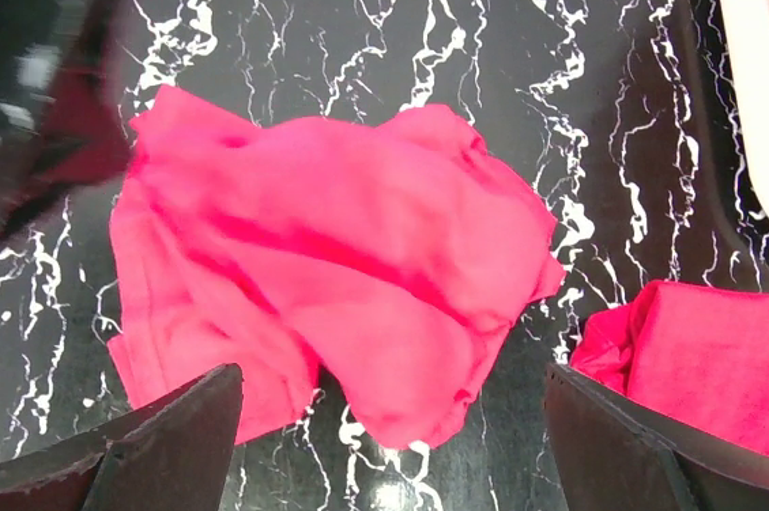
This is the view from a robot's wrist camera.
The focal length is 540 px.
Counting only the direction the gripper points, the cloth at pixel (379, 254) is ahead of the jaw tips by 7in.
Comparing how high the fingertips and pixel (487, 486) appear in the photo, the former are higher.
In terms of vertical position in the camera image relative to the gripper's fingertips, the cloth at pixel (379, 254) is further up.
